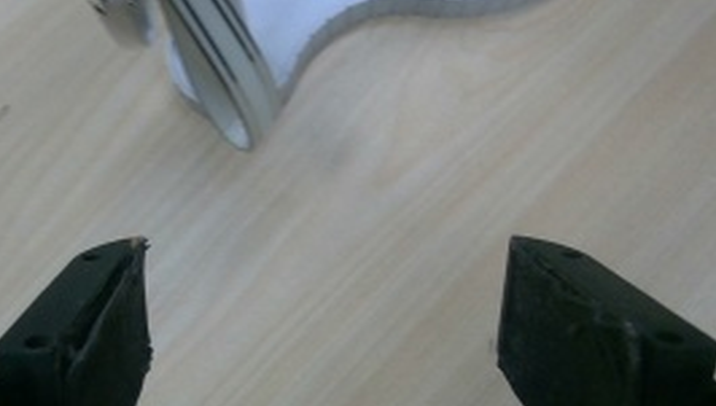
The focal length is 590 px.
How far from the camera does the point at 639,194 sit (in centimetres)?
26.5

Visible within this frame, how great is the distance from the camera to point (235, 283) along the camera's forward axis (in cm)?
24.8

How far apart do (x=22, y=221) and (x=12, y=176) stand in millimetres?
23

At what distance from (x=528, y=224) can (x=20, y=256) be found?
225mm

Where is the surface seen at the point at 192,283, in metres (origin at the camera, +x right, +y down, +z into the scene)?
(-0.073, 0.035, 0.247)

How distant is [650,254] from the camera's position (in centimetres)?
26.0

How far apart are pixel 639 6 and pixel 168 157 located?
0.724ft

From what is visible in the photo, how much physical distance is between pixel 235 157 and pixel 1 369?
0.664ft

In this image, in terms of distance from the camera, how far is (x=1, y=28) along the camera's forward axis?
267mm

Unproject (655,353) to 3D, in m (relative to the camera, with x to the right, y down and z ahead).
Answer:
(0.033, 0.017, 0.070)

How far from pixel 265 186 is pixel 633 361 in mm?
201

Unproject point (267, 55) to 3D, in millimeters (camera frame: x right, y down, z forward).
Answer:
(-40, -65, 257)

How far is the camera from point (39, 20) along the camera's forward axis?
0.882 feet

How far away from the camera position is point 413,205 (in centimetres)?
25.9

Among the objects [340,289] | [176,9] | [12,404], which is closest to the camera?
[12,404]

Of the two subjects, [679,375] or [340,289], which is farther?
[340,289]

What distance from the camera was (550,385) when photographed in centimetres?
8.9

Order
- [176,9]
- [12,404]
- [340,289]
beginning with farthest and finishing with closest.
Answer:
[340,289], [176,9], [12,404]

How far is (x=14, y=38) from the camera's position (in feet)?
0.874

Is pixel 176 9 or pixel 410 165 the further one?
pixel 410 165

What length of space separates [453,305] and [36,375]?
0.206 meters

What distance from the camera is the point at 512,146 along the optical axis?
0.874 ft
